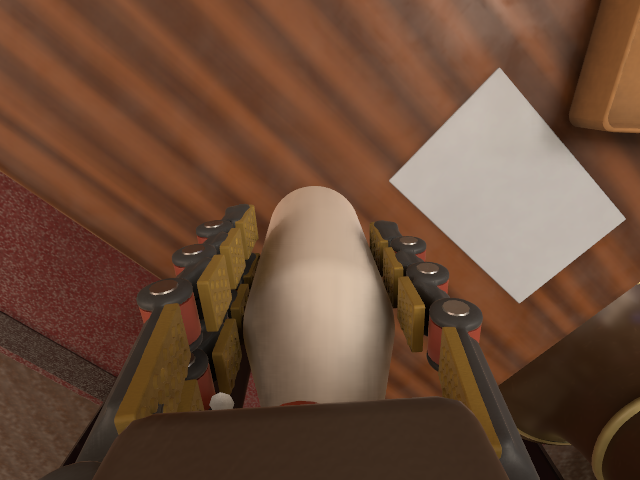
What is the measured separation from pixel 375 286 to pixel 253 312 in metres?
0.045

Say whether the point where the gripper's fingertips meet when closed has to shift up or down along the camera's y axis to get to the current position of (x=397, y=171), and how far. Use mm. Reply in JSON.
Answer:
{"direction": "up", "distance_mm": 77}

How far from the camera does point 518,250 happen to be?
401mm

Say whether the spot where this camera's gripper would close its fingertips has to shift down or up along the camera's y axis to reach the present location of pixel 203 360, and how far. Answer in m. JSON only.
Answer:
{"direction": "down", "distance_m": 0.029}

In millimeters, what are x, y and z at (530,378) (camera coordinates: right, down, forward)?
(414, 272, 720)

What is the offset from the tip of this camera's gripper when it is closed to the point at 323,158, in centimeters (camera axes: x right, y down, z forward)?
(0.6, -8.9, 19.3)

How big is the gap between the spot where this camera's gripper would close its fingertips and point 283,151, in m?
0.215

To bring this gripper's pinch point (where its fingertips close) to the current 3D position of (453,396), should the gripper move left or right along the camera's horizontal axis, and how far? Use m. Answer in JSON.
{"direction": "right", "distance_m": 0.034}

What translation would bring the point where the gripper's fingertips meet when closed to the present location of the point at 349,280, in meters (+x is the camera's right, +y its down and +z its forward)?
(0.013, 0.006, -0.041)

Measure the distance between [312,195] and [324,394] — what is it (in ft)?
0.454

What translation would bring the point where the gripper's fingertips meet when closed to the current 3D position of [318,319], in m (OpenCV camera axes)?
(0.002, 0.016, -0.057)

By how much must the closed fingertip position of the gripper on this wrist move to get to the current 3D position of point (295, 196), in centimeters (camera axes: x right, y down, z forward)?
(-1.2, -3.5, 5.3)

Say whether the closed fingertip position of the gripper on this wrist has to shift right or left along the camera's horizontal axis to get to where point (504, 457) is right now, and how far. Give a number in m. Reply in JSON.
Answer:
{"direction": "right", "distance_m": 0.037}

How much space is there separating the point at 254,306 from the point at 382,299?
0.152 ft

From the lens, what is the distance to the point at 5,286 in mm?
872

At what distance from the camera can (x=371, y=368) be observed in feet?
0.349

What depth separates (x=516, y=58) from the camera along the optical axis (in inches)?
13.01

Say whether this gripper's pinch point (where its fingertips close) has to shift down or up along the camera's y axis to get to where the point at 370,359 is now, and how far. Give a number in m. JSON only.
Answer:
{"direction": "down", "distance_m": 0.027}

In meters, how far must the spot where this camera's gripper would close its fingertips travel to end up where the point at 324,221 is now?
0.018

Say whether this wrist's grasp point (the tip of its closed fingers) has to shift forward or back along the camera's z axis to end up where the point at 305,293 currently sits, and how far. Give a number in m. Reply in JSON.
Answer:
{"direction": "back", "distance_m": 0.048}
